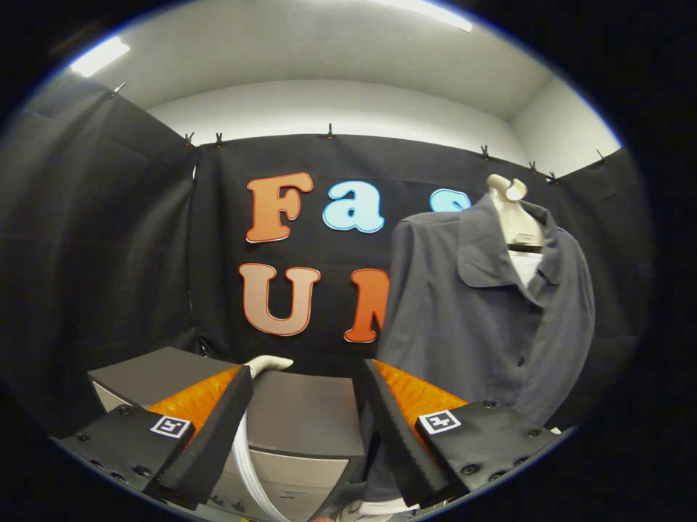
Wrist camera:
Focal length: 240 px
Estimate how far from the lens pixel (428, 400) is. Depth: 93 mm.
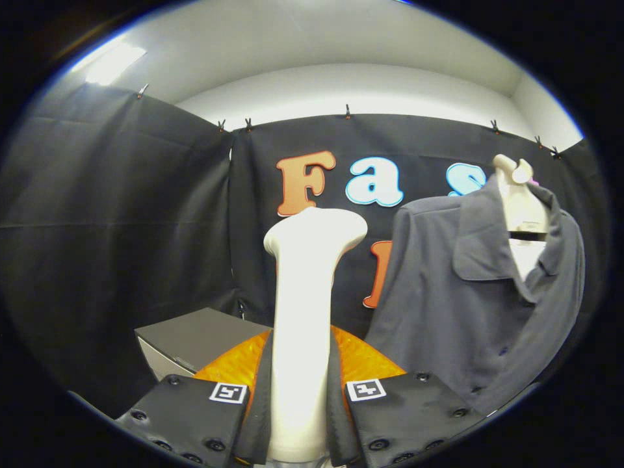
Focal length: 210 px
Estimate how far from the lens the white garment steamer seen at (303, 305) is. Depth: 115 mm.
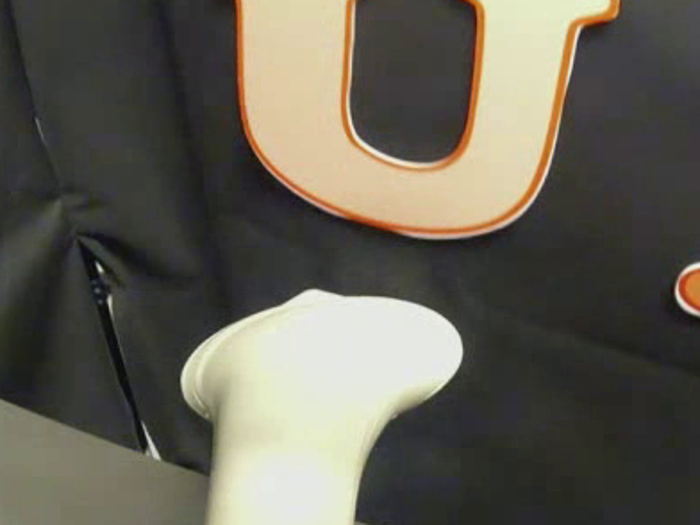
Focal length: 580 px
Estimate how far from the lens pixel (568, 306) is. Depth: 548 mm.
